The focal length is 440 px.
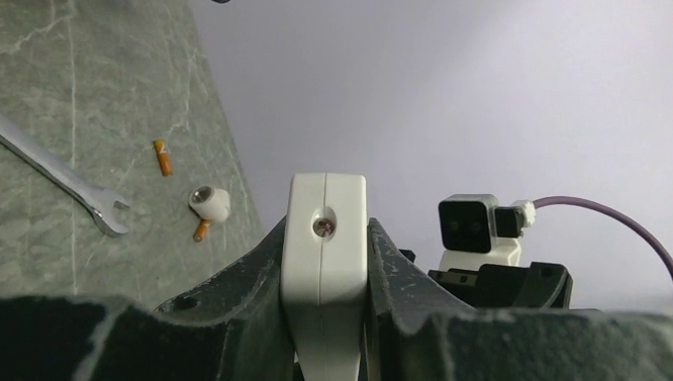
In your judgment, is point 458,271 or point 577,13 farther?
point 577,13

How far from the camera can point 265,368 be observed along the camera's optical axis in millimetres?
85

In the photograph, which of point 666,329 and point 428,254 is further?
point 428,254

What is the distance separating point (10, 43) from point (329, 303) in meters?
0.388

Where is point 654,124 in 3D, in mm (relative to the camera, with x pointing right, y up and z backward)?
(573, 118, -754)

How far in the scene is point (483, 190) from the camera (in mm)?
791

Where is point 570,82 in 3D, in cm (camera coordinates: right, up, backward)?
(42.5, 19.6, -76.4)

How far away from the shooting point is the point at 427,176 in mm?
800

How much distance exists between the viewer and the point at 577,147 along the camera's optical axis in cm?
76.9

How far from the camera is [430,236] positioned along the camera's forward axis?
2.636ft

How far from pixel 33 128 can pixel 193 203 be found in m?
0.224

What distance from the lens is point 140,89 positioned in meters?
0.534

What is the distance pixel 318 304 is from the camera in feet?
0.334

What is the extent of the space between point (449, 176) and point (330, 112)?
25.0 cm

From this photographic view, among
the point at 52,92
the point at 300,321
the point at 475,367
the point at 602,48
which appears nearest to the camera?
the point at 475,367

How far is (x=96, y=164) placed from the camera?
1.339 feet

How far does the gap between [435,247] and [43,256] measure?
626mm

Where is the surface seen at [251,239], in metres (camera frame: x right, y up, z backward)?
(-0.141, -0.080, -0.735)

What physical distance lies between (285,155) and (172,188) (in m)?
0.325

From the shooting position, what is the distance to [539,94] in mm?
771

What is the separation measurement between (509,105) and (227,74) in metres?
0.535

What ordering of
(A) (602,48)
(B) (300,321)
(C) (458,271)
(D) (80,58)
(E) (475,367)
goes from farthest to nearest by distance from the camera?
(A) (602,48) → (D) (80,58) → (C) (458,271) → (B) (300,321) → (E) (475,367)
